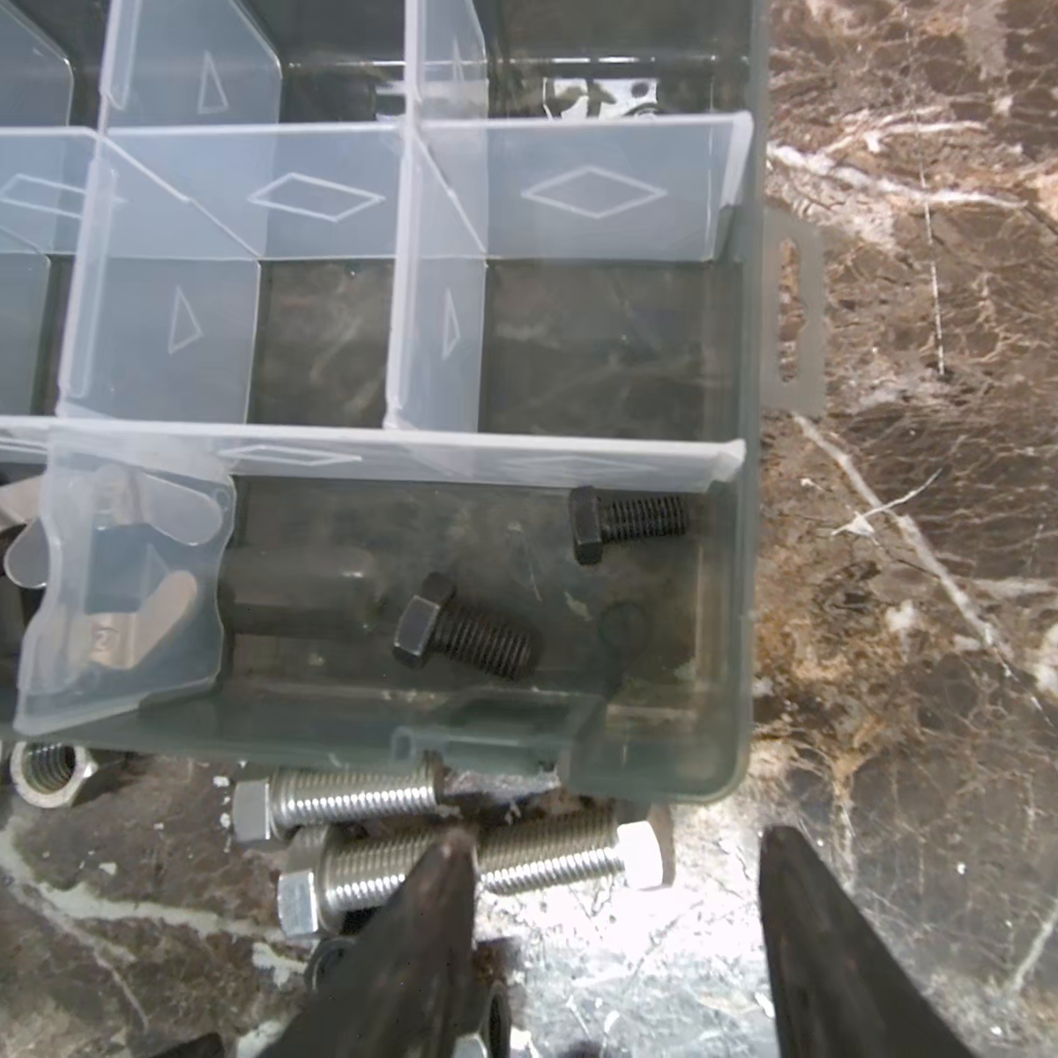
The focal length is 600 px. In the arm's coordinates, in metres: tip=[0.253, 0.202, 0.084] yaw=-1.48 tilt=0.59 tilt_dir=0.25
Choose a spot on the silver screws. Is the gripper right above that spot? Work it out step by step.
Silver screws: pixel (339, 796)
Spot straight below the gripper: (628, 802)
Error right in the picture ≈ -0.079 m
Error up in the picture ≈ -0.009 m
Picture right, in the arm's axes = (cos(yaw), sin(yaw)) = (cos(-1.48), sin(-1.48)) = (0.091, -0.996)
Picture up, in the arm's axes = (-sin(yaw), cos(yaw)) = (0.996, 0.091)
Move = error right × picture right + error up × picture up = -0.079 × (0.091, -0.996) + (-0.009) × (0.996, 0.091) = (-0.016, 0.078) m
Goal = tip + move = (0.253, 0.202) + (-0.016, 0.078) = (0.237, 0.280) m
Distance to move = √((-0.016)² + 0.078²) = 0.080 m
Lined up (within 0.02 m)? 0.080 ≥ 0.02, so no
